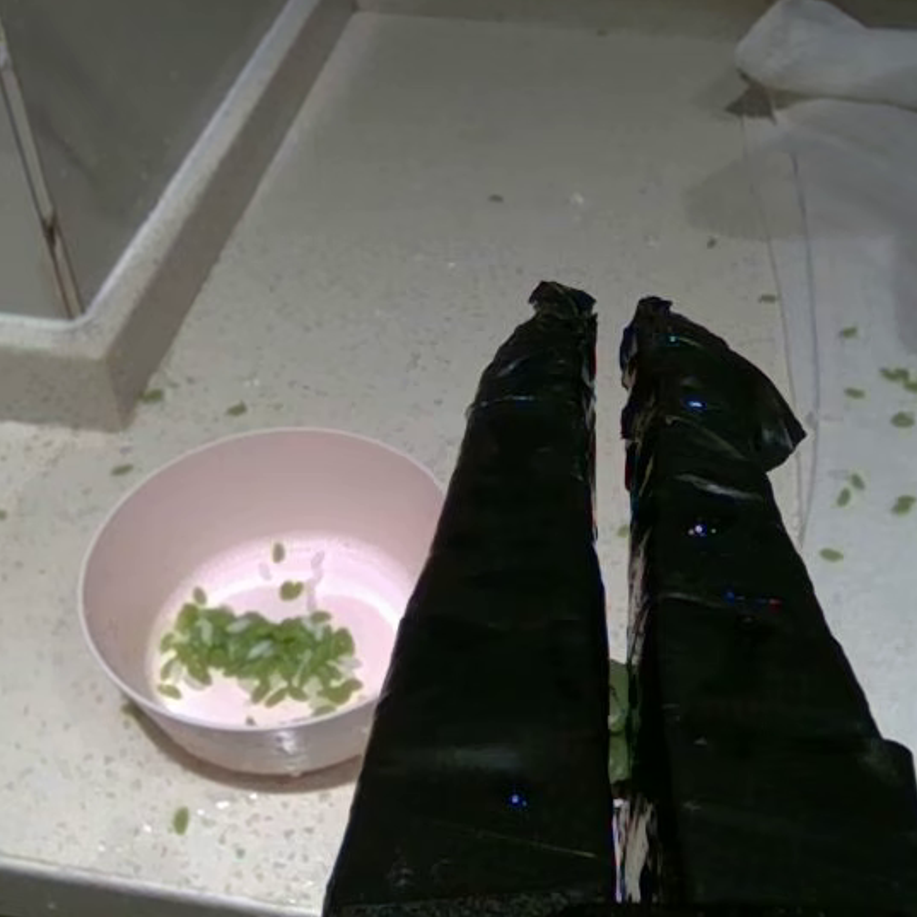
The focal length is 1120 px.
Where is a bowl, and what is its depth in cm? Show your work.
Position in the image: (279, 523)
Endpoints: (192, 753), (297, 428)
Size in pixels = √((297 - 192)² + (753 - 428)²) = 342 px
Physical size ≈ 11.5 cm
Distance = focal length × physical size / size in pixels = 1120 × 11.5 / 342 = 37.7 cm
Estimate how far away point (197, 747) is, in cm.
33.0
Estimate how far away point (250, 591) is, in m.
0.390
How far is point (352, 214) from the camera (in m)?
0.562
